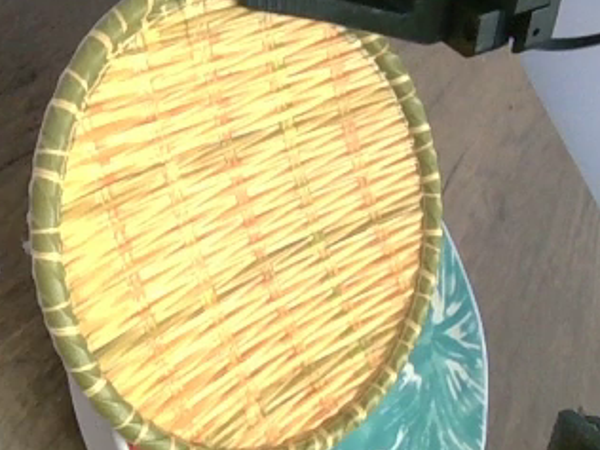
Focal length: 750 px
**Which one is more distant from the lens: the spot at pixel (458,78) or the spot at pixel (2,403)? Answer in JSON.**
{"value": "spot at pixel (458,78)"}

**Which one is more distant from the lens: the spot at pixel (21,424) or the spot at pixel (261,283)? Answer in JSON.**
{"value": "spot at pixel (261,283)"}

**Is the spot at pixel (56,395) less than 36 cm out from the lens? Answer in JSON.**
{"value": true}

